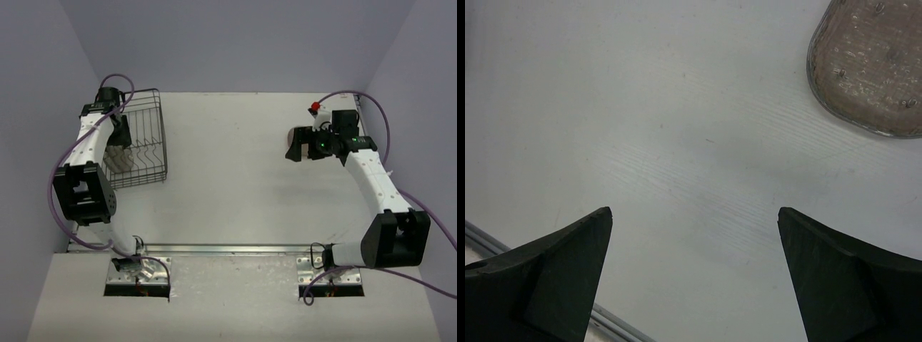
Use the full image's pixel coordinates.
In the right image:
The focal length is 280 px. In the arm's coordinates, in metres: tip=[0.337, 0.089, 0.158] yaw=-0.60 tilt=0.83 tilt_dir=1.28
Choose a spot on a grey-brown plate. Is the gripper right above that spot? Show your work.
Grey-brown plate: pixel (872, 68)
Spot straight below the gripper: (743, 185)
Offset right in the picture ≈ 0.120 m
Offset up in the picture ≈ 0.112 m
Picture right, in the arm's axes = (cos(yaw), sin(yaw)) = (cos(-0.60), sin(-0.60)) = (0.825, -0.565)
Picture up, in the arm's axes = (-sin(yaw), cos(yaw)) = (0.565, 0.825)
Move = offset right × picture right + offset up × picture up = 0.120 × (0.825, -0.565) + 0.112 × (0.565, 0.825) = (0.162, 0.025) m
Goal = tip + move = (0.337, 0.089) + (0.162, 0.025) = (0.499, 0.114) m
Distance to move = √(0.162² + 0.025²) = 0.164 m
Lined up (within 0.02 m)? 0.164 ≥ 0.02, so no
